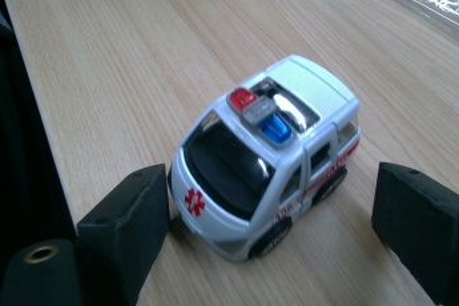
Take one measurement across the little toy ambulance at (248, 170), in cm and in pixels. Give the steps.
True size: about 6.7 cm
Edges: (189, 228), (340, 81)
Apparent size = sqrt((340 - 189)^2 + (228 - 81)^2) = 211 px
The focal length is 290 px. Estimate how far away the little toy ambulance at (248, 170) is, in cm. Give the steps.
Depth = focal length * true size / apparent size = 290 * 6.7 / 211 = 9.2 cm
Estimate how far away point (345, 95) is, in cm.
9.4
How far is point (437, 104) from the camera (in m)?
0.130
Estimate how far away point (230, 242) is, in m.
0.088
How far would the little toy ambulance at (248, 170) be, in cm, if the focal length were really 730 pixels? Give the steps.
Depth = focal length * true size / apparent size = 730 * 6.7 / 211 = 23.2 cm
